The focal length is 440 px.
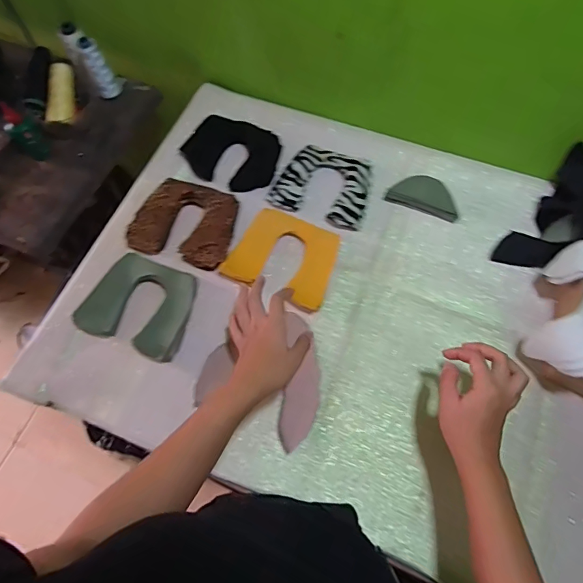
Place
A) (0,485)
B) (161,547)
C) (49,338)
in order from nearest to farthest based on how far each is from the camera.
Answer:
(161,547)
(49,338)
(0,485)

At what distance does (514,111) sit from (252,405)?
667mm

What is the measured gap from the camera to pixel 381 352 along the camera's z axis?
62.9 cm

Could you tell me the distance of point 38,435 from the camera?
137.5 centimetres

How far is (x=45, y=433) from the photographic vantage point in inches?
54.43

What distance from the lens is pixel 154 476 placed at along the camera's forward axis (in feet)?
1.39

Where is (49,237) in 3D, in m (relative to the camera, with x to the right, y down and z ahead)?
(-0.407, -0.094, 0.750)

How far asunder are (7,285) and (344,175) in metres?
1.34

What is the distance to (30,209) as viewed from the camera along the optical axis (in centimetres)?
75.6

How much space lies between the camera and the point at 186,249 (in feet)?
2.27

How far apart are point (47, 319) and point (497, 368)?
608 mm

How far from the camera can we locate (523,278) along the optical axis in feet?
2.14

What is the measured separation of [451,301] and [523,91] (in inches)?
15.62

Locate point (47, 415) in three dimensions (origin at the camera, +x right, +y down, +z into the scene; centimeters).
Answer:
(-73.7, 37.0, 139.0)

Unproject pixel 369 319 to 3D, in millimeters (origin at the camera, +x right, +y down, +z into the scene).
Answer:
(113, 38, 643)

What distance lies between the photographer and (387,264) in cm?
67.3

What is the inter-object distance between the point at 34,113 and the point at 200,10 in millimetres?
332

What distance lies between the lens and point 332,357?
2.060 ft

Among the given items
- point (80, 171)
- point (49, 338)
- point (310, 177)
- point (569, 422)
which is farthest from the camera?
point (80, 171)

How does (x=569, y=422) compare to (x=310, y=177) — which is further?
(x=310, y=177)

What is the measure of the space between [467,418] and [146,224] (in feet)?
1.72

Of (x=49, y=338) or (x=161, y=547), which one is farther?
(x=49, y=338)

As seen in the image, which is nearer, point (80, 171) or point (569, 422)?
point (569, 422)
